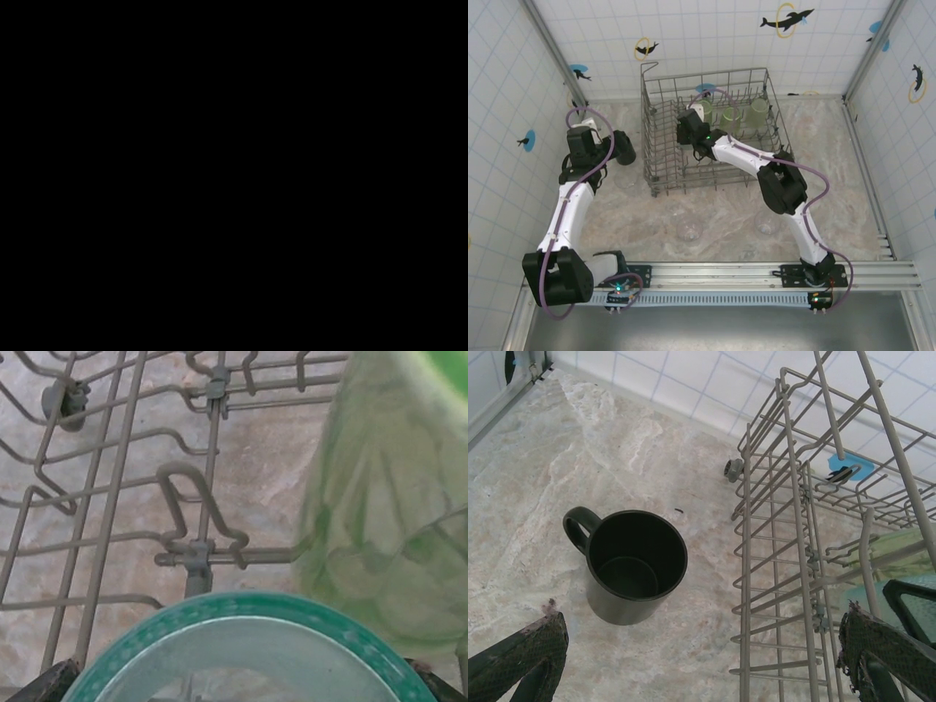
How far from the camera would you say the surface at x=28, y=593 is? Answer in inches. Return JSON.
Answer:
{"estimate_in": 10.3}
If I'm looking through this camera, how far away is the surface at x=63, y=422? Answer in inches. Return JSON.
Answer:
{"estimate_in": 10.8}
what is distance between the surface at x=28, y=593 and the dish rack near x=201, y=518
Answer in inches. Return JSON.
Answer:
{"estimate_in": 4.8}
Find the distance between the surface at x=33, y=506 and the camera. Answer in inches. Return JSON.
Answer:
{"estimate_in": 10.9}
